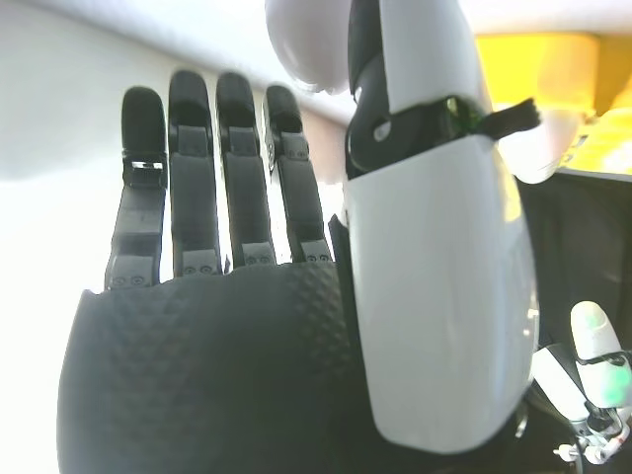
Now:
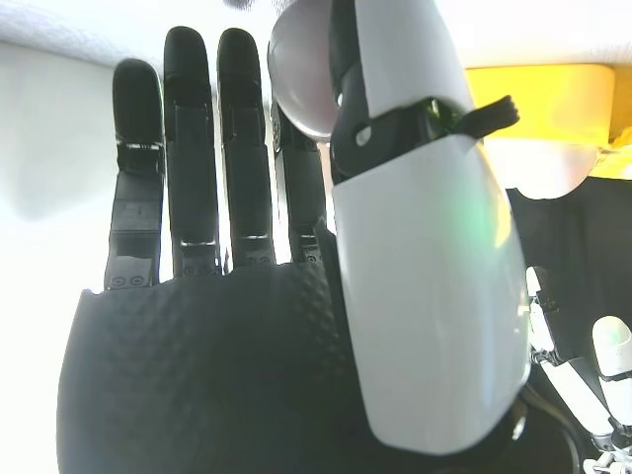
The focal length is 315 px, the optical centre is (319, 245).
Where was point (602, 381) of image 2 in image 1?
[579, 365]
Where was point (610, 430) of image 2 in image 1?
[586, 414]
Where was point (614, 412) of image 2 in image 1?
[590, 396]
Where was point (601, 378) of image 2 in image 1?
[578, 362]
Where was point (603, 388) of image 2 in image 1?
[580, 372]
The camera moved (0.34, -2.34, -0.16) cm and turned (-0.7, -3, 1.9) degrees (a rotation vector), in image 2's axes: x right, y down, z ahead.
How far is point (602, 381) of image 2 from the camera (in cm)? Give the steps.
Same point in image 1: (579, 365)
Lens distortion: too large to triangulate
Depth by eye ~ 27.7 cm
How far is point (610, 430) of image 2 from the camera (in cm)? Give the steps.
Same point in image 1: (586, 414)
Lens distortion: too large to triangulate
Depth by eye ~ 27.8 cm
